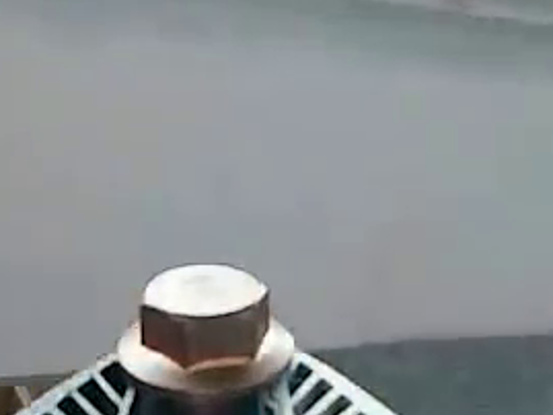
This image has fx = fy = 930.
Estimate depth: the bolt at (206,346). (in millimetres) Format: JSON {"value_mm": 107}
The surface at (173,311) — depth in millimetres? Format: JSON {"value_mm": 107}
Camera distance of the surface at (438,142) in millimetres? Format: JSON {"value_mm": 600}
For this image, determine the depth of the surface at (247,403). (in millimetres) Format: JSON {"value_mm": 107}
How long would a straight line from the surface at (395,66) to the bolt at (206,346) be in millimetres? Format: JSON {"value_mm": 468}
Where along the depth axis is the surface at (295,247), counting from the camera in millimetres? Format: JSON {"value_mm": 579}
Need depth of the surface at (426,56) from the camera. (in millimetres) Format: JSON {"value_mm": 566}
